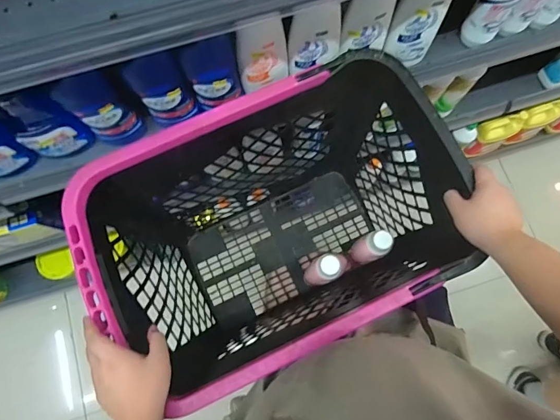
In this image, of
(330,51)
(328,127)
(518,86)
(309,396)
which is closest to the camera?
(309,396)

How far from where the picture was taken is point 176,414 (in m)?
0.466

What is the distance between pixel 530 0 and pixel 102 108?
2.310 feet

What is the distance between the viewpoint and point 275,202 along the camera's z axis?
3.217 feet

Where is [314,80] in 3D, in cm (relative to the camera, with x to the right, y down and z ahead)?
(5.4, -20.4, 58.4)

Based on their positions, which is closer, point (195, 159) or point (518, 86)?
point (195, 159)

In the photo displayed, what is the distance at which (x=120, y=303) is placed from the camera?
0.559m

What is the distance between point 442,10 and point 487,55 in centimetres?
26.4

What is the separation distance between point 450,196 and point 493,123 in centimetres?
76.7

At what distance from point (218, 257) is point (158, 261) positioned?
23.3 cm

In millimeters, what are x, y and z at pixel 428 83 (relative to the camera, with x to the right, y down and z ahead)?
(323, -274, 798)

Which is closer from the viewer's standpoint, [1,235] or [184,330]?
[184,330]

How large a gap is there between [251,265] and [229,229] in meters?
0.109

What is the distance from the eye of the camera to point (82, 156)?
67.1 centimetres

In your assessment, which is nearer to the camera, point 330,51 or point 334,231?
point 330,51

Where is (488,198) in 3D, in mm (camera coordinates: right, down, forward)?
(273, -15, 483)

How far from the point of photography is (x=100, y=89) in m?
0.536

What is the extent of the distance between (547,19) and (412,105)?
34.0 cm

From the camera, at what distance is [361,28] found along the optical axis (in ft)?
1.814

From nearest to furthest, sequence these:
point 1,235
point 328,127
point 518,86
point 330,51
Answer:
point 330,51
point 328,127
point 1,235
point 518,86

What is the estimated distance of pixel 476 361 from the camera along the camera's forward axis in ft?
5.365

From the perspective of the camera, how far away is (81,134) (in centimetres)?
62.4

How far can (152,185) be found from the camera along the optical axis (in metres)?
0.836
